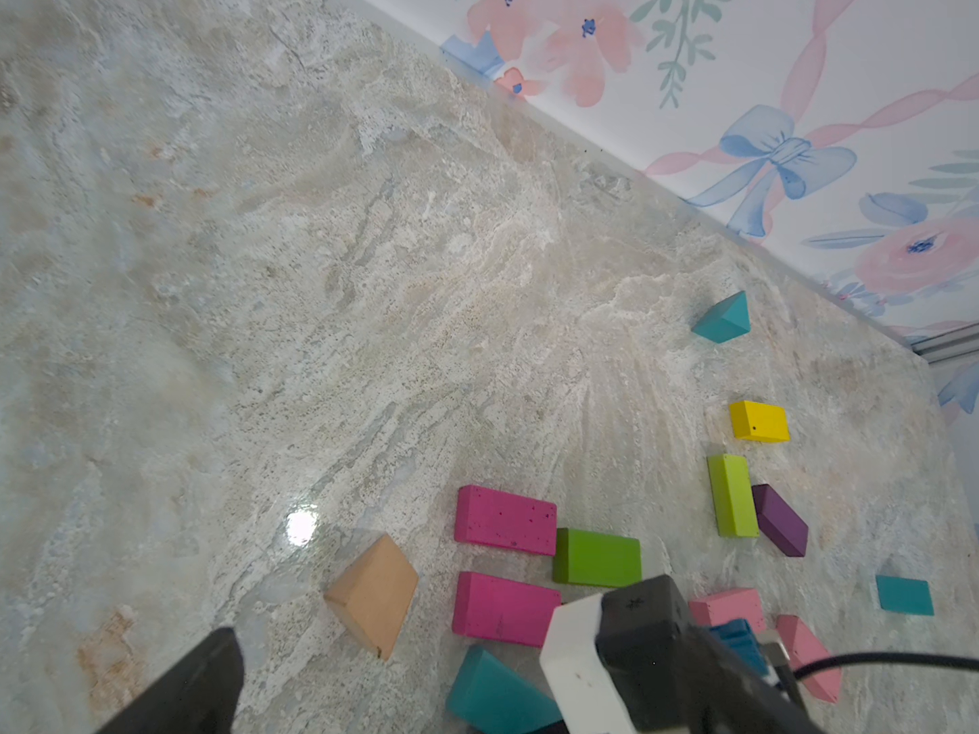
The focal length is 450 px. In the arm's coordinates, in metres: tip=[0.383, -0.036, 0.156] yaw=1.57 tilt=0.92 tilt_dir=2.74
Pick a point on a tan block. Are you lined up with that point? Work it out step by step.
Tan block: at (370, 597)
Where the gripper would land, going straight down: (342, 608)
Offset right in the picture ≈ 0.013 m
Offset up in the picture ≈ 0.003 m
Picture right, in the arm's axes = (cos(yaw), sin(yaw)) = (cos(1.57), sin(1.57)) = (0.001, 1.000)
Picture up, in the arm's axes = (-sin(yaw), cos(yaw)) = (-1.000, 0.001)
Move = offset right × picture right + offset up × picture up = 0.013 × (0.001, 1.000) + 0.003 × (-1.000, 0.001) = (-0.003, 0.013) m
Goal = tip + move = (0.383, -0.036) + (-0.003, 0.013) = (0.380, -0.023) m
Length of the move = √((-0.003)² + 0.013²) = 0.013 m
Lined up (within 0.02 m)? 0.013 < 0.02, so yes
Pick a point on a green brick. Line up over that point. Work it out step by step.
Green brick: at (595, 558)
Where the gripper would land, going straight down: (342, 608)
Offset right in the picture ≈ 0.158 m
Offset up in the picture ≈ 0.018 m
Picture right, in the arm's axes = (cos(yaw), sin(yaw)) = (cos(1.57), sin(1.57)) = (0.001, 1.000)
Picture up, in the arm's axes = (-sin(yaw), cos(yaw)) = (-1.000, 0.001)
Move = offset right × picture right + offset up × picture up = 0.158 × (0.001, 1.000) + 0.018 × (-1.000, 0.001) = (-0.018, 0.158) m
Goal = tip + move = (0.383, -0.036) + (-0.018, 0.158) = (0.365, 0.122) m
Length of the move = √((-0.018)² + 0.158²) = 0.159 m
Lined up before the move (within 0.02 m)? 0.159 ≥ 0.02, so no
